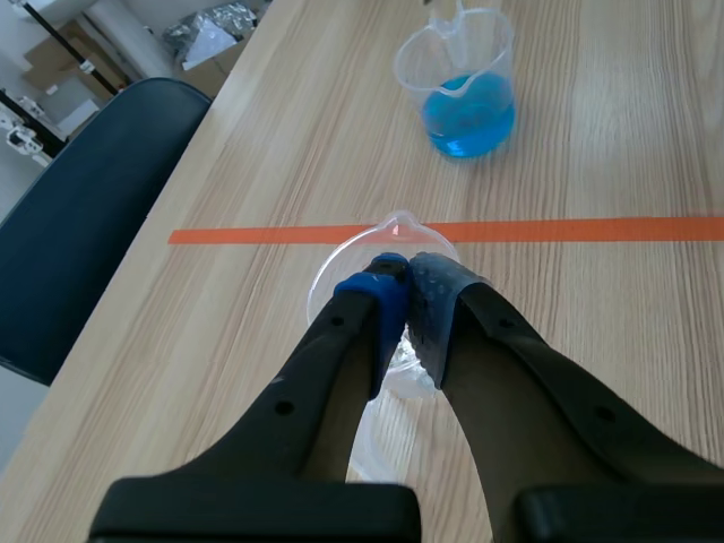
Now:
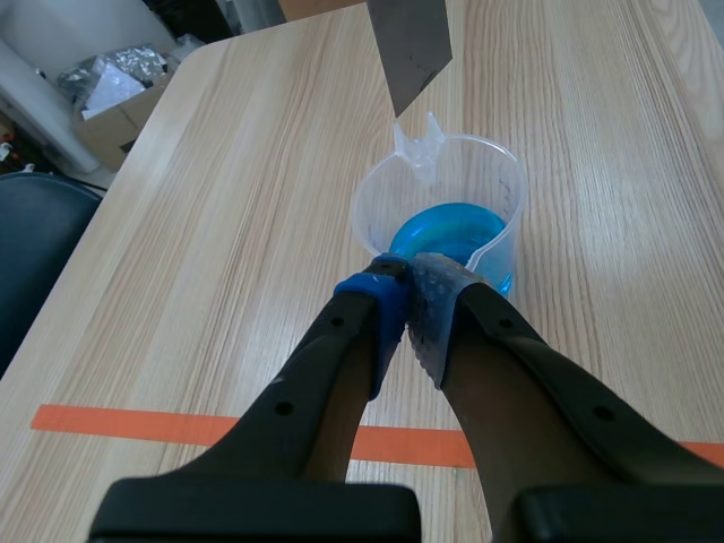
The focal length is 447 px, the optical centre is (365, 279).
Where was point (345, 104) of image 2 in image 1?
[405, 18]
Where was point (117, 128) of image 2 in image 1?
[212, 76]
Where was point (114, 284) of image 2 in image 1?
[223, 155]
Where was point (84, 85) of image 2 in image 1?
[184, 40]
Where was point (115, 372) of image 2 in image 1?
[224, 208]
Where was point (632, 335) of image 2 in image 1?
[595, 158]
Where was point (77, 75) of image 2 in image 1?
[179, 30]
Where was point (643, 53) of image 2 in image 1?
out of view
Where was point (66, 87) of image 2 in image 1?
[169, 42]
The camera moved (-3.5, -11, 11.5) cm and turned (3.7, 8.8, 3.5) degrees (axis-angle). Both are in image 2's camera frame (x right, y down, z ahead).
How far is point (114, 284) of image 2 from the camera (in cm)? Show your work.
In image 1: (223, 155)
Lens distortion: small
Corrected for the turn = (223, 155) rotated by (-3.7, -8.8, -3.5) degrees = (139, 190)
Parallax in y = 190 − 284 = -94 px
Pixels from centre = 190 − 279 = -89 px
Depth = (focal length × move down − pixels from centre × move ahead) / parallax = (447 × (-11) − (-89) × 11.5) / (-94) = (-4917 − (-1023.5)) / (-94) = -3893.5 / (-94) = 41.4 cm
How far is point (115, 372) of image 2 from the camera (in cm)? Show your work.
In image 1: (224, 208)
Lens distortion: small
Corrected for the turn = (224, 208) rotated by (-3.7, -8.8, -3.5) degrees = (142, 245)
Parallax in y = 245 − 372 = -127 px
Pixels from centre = 245 − 279 = -34 px
Depth = (focal length × move down − pixels from centre × move ahead) / parallax = (447 × (-11) − (-34) × 11.5) / (-127) = (-4917 − (-391)) / (-127) = -4526 / (-127) = 35.6 cm
